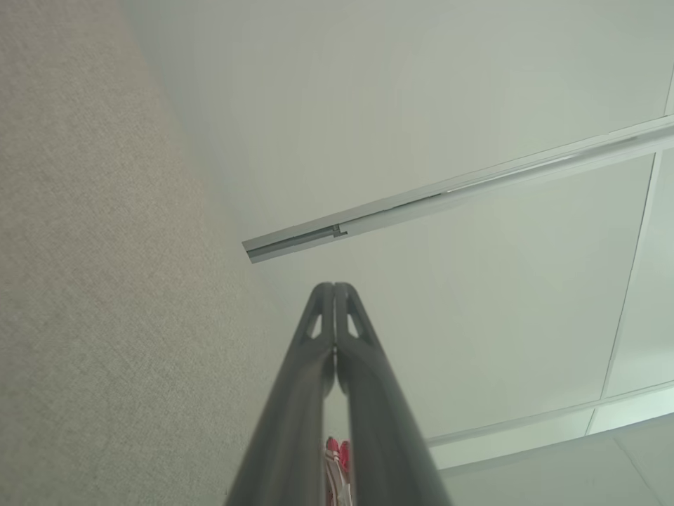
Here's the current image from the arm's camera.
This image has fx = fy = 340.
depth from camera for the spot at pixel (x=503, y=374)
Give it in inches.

42.8 in

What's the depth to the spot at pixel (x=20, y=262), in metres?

0.158 m

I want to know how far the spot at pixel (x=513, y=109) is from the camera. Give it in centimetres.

71.0 cm

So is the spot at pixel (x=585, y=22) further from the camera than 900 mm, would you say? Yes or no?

no

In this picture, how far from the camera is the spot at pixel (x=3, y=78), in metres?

0.175 m

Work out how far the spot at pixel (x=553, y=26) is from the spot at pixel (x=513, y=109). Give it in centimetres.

15.3 cm

